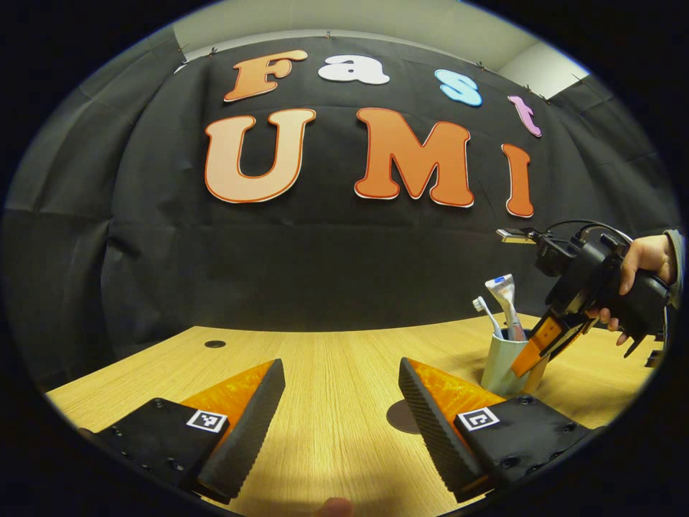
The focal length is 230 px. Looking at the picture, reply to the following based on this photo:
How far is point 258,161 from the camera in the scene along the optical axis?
500mm

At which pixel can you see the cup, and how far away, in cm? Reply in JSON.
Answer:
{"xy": [506, 365], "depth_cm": 22.7}

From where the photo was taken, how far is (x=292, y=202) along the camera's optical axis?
0.527m

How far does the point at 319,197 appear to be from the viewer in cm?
53.4

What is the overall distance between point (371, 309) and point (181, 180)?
652 millimetres

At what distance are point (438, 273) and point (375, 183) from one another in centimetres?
32.3

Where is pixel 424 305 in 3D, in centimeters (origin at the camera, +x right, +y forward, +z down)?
(22.7, 60.9, 14.9)

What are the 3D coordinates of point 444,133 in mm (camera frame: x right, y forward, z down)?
(308, 560, -438)

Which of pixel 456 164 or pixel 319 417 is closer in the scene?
pixel 319 417

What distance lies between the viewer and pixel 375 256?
573 mm

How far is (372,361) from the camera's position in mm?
408

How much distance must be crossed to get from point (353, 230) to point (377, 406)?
43.4cm

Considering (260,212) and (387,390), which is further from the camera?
(260,212)

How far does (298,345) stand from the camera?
1.578ft

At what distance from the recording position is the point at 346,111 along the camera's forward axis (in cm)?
51.4

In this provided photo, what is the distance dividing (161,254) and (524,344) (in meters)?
0.778

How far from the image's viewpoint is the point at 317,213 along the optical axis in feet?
1.767

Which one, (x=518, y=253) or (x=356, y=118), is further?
(x=518, y=253)
